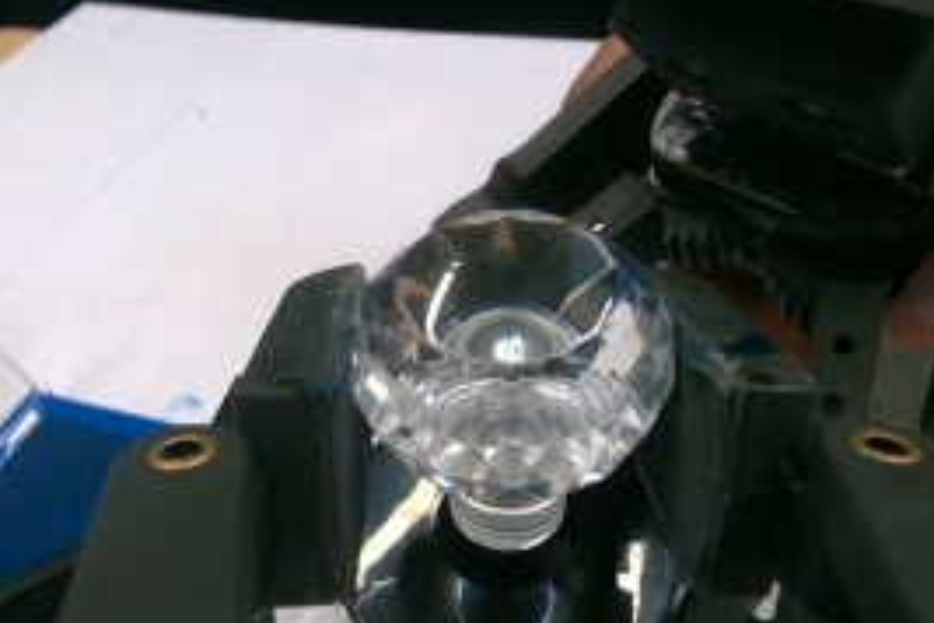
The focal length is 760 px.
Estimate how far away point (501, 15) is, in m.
0.698
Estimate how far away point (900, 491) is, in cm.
6.4
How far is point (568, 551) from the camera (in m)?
0.101
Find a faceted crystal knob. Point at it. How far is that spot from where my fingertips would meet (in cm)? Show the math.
Where the fingertips would meet: at (492, 349), depth ≈ 10.8 cm
Faceted crystal knob: at (512, 337), depth ≈ 8.1 cm
Forward = object depth - fingertip depth = 8.1 - 10.8 = -2.7 cm
Right of the fingertips ≈ 0.1 cm
Down from the fingertips ≈ 0.0 cm
Total distance = √(forward² + right² + down²) = √((-2.7)² + 0.1² + 0.0²) = 2.7 cm
